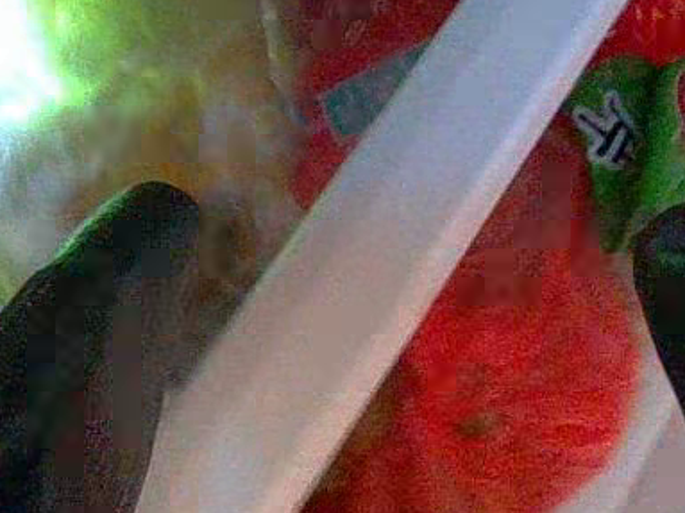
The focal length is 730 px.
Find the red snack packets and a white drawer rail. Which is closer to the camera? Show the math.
Red snack packets: at (514, 390), depth ≈ 21.6 cm
White drawer rail: at (460, 138), depth ≈ 12.7 cm
Depths: 12.7 < 21.6
Closer: white drawer rail
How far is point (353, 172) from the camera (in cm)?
12.9
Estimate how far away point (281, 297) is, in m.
0.121
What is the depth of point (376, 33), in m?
0.213
